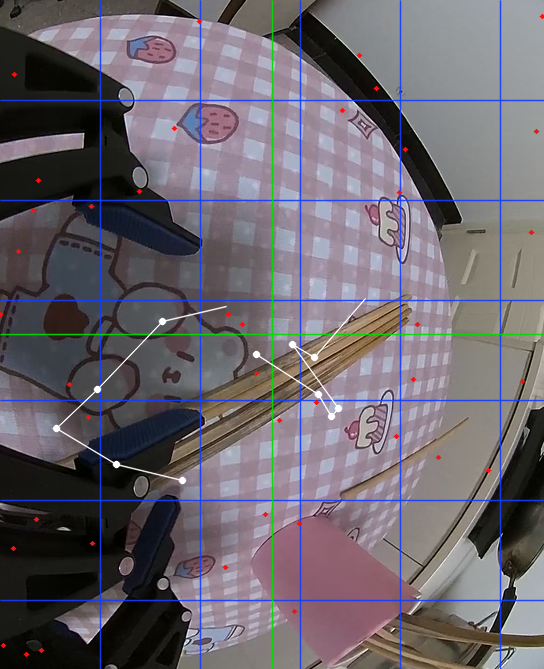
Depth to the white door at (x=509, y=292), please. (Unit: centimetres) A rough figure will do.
90 centimeters from the camera.
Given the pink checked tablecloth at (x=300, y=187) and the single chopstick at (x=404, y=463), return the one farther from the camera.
The single chopstick, by depth.
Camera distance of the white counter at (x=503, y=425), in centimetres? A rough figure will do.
Approximately 32 centimeters.
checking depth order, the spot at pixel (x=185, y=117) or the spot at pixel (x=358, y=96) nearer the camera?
The spot at pixel (x=185, y=117) is nearer.
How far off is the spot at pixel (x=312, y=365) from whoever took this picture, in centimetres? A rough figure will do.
It's about 17 centimeters away.
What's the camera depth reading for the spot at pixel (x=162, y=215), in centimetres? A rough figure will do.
About 9 centimeters from the camera.
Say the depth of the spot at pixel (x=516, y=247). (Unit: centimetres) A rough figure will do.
96 centimeters, roughly.
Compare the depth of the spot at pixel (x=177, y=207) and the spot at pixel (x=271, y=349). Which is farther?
It's the spot at pixel (x=271, y=349).
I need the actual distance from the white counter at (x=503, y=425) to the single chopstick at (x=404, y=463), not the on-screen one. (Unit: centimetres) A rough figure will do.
That's roughly 24 centimeters.
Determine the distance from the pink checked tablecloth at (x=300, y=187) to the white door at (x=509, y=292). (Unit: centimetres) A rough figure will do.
That's roughly 121 centimeters.
